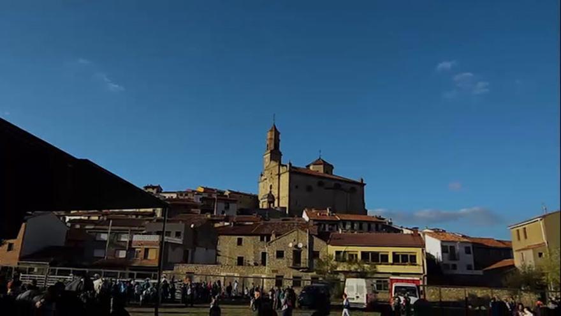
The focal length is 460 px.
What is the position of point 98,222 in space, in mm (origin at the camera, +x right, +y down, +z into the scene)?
(-21743, 7692, 54375)

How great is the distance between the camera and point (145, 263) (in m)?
41.2

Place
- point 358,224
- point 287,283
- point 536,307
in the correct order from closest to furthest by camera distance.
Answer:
1. point 536,307
2. point 287,283
3. point 358,224

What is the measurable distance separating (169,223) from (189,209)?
23754mm

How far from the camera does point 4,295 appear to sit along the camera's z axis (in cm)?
842

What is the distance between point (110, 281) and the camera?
66.5 feet

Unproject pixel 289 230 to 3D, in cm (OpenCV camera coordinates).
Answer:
(93, 783, 4906)

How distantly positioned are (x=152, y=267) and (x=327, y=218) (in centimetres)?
2947

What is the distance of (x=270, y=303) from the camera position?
1459cm

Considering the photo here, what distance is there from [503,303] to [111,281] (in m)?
15.9

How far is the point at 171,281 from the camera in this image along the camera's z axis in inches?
1010

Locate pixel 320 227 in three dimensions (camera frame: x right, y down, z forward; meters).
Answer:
(5.44, 9.33, 61.12)

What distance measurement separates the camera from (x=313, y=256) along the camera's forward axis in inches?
1774

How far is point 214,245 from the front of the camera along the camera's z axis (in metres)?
51.2

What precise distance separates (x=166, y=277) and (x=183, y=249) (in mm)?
10598

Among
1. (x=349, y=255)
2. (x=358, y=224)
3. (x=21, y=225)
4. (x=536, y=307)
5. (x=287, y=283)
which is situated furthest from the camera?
(x=358, y=224)

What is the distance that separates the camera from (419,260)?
44.2m

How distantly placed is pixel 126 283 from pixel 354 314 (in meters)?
11.0

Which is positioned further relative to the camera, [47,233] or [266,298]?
[47,233]

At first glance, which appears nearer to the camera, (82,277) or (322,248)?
(82,277)

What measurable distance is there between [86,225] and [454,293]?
139 feet

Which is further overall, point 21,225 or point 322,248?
point 322,248

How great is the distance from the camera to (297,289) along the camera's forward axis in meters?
31.5
